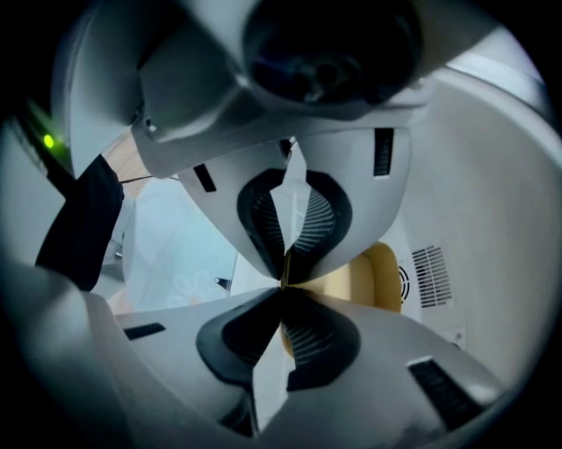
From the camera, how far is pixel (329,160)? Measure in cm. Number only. 4.8
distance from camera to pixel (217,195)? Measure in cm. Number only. 6.6
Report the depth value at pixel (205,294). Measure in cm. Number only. 30.2
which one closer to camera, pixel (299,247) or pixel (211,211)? pixel (211,211)
